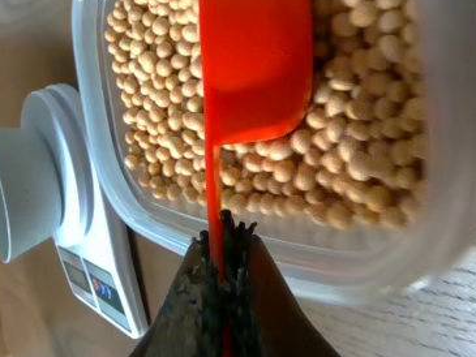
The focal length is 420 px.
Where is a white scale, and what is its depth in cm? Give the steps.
Position in the image: (90, 235)
Edges: (41, 90), (121, 330)
Span in pixels = √((121 − 41)² + (330 − 90)²) = 253 px
Actual span ≈ 21.7 cm
Distance = focal length × actual span / span in pixels = 420 × 21.7 / 253 = 36.0 cm
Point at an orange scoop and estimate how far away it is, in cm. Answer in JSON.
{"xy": [254, 8], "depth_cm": 10.5}
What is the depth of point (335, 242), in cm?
11.1
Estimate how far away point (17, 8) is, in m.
0.50
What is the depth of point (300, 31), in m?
0.11
